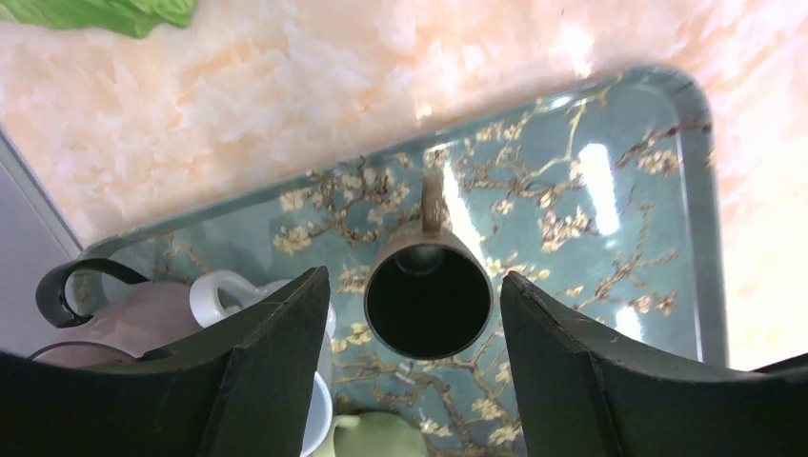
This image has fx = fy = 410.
<question>Compare the mug at [428, 289] and the tray at [579, 183]: which one is farther from the gripper's fingertips?</question>
<answer>the tray</answer>
<question>In this view, are the fingertips located to the right of the black handle at [57, 311]? Return a boolean.</question>
<answer>true</answer>
<question>If the camera-carrying gripper advances 10 mm, do the fingertips travel past the point even with the black handle at [57, 311]? Return a boolean.</question>
<answer>false</answer>
